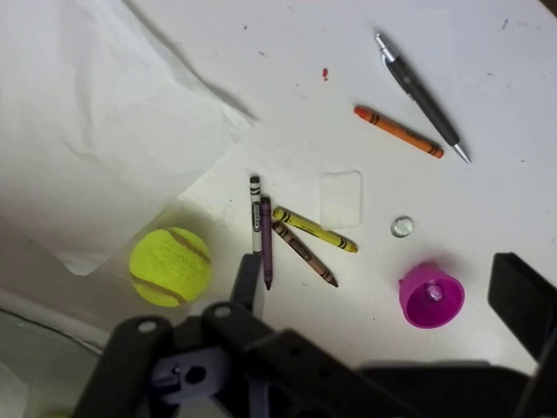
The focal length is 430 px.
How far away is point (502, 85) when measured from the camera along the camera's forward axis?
33.6 centimetres

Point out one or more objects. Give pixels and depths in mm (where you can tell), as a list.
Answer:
- brown crayon (304,255): 377 mm
- clear glass bead (402,227)
- tennis ball (170,267): 313 mm
- white cloth (68,115): 323 mm
- purple crayon (266,243): 372 mm
- yellow crayon (316,229): 371 mm

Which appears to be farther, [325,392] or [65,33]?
[65,33]

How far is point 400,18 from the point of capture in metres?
0.311

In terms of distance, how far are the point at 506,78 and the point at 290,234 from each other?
0.715 ft

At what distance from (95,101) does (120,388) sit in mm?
278

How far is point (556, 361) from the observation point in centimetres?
8.5

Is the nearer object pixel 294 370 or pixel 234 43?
pixel 294 370

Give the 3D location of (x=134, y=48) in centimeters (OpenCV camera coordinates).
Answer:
(-10.1, -11.4, 30.8)

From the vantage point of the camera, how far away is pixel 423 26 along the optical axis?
314 millimetres

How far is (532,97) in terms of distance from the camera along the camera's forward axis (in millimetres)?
342

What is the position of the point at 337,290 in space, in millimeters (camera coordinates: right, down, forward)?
(57, 78, 405)

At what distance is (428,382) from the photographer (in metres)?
0.089

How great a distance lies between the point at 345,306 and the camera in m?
0.413

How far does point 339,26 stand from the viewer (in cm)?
31.0

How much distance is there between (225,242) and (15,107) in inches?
7.34

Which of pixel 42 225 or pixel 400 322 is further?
pixel 400 322

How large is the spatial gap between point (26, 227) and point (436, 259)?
358mm
